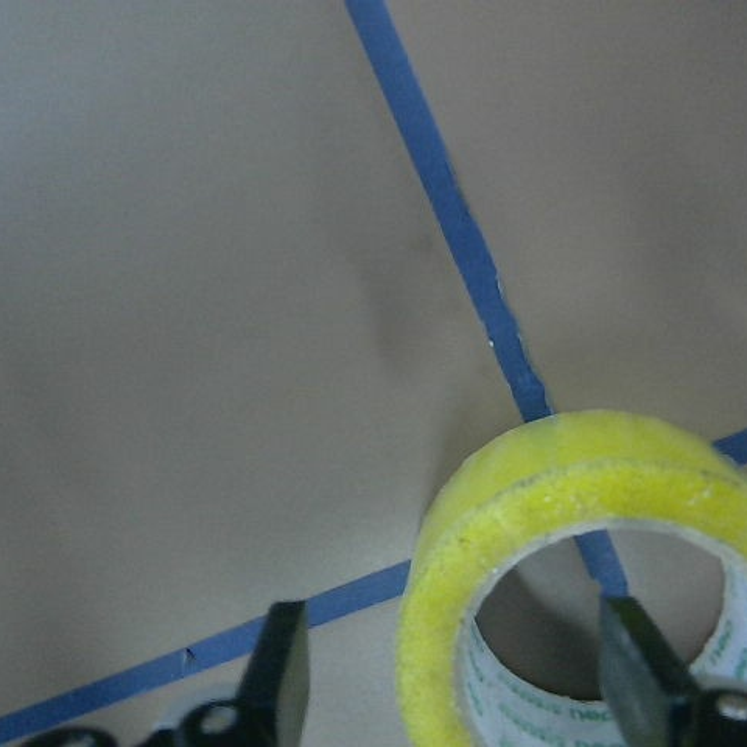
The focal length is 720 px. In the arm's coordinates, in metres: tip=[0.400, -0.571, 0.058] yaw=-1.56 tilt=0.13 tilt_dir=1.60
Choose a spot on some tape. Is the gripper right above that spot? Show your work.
Tape: at (562, 475)
Spot straight below the gripper: (455, 605)
Error right in the picture: about 0.024 m
Error up in the picture: about 0.033 m
Picture right, in the arm's axes = (cos(yaw), sin(yaw)) = (cos(-1.56), sin(-1.56)) = (0.011, -1.000)
Picture up, in the arm's axes = (-sin(yaw), cos(yaw)) = (1.000, 0.011)
Move = error right * picture right + error up * picture up = 0.024 * (0.011, -1.000) + 0.033 * (1.000, 0.011) = (0.033, -0.024) m
Target = tip + move = (0.400, -0.571) + (0.033, -0.024) = (0.433, -0.595) m
Distance to move = sqrt(0.033^2 + (-0.024)^2) = 0.041 m
Lined up (within 0.02 m)? 0.041 >= 0.02, so no
